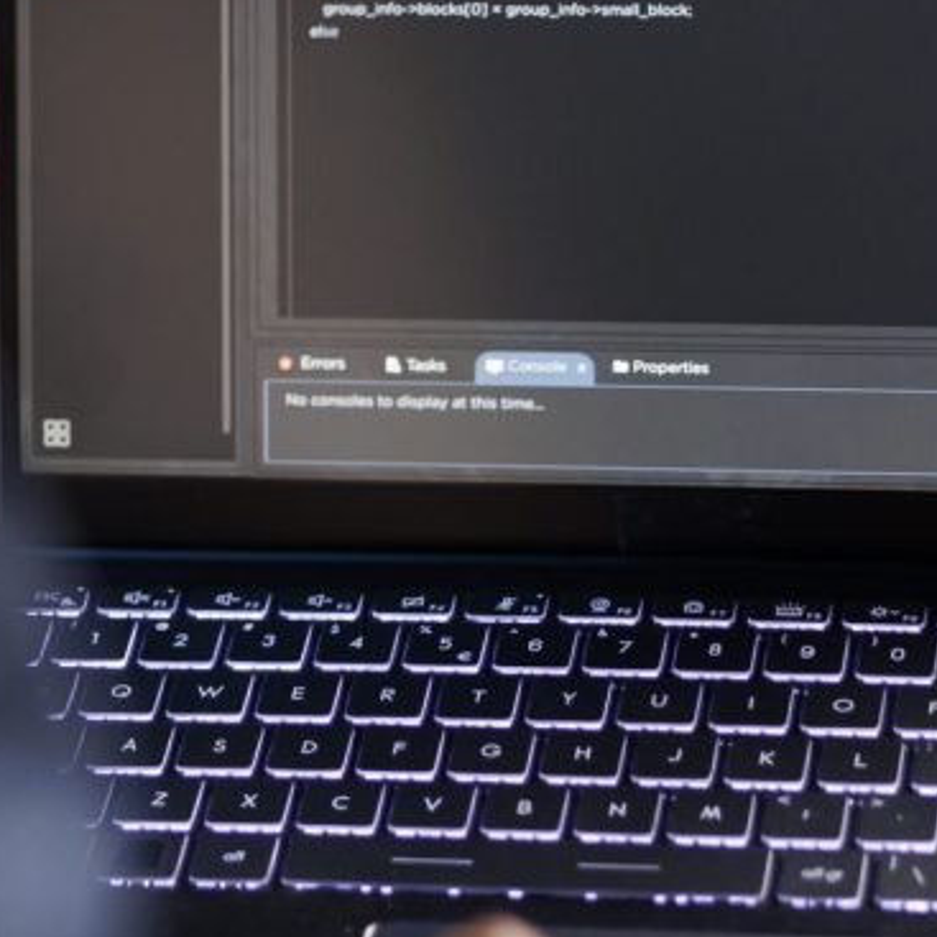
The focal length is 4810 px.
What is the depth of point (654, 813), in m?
0.983
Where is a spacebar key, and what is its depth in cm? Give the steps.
Pixel: (524, 869)
Opposite edges: (279, 864), (764, 879)
Size in pixels = sqrt((764 - 279)^2 + (879 - 864)^2) = 485 px
True size ≈ 9.8 cm
Distance from the camera = focal length * true size / size in pixels = 4810 * 9.8 / 485 = 97.2 cm
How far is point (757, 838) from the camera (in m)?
0.972
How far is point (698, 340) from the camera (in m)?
1.112
